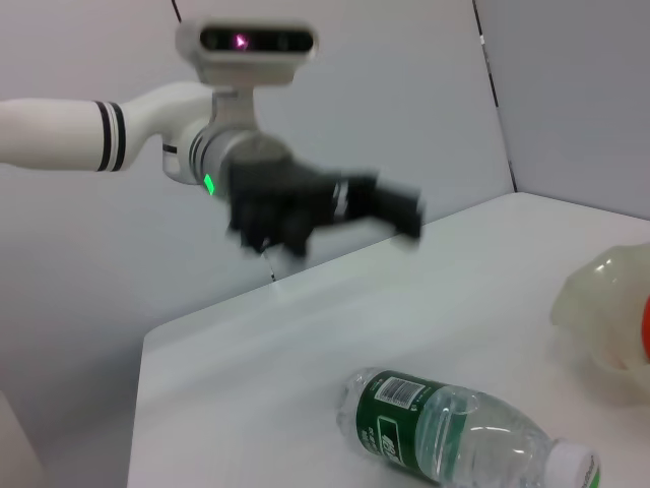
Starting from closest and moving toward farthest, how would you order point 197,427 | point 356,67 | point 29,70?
1. point 197,427
2. point 29,70
3. point 356,67

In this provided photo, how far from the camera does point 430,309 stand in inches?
25.71

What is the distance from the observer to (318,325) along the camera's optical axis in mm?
699

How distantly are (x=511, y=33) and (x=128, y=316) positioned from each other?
64.5 centimetres

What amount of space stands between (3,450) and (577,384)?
0.788 meters

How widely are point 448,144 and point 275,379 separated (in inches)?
18.93

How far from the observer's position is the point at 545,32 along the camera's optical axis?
75.1 centimetres

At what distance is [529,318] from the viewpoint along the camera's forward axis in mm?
572

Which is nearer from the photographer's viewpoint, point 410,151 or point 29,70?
point 29,70

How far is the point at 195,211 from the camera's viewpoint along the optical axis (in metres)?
0.852

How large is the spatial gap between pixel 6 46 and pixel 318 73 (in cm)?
38.4

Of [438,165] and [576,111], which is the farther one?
[438,165]

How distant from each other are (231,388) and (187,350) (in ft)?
0.491

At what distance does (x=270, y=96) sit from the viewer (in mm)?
838

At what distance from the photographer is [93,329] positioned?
84.9 centimetres

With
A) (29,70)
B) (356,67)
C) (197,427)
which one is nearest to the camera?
(197,427)

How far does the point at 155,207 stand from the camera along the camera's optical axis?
0.837 meters

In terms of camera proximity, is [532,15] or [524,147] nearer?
[532,15]

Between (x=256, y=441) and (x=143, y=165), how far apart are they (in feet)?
1.477

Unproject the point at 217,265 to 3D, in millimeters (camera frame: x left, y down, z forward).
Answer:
(163, 29, 878)

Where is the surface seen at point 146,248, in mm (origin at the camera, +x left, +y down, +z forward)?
(254, 4, 846)

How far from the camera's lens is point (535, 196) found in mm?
904

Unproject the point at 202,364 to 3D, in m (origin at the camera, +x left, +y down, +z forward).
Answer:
(0.144, 0.133, 0.690)
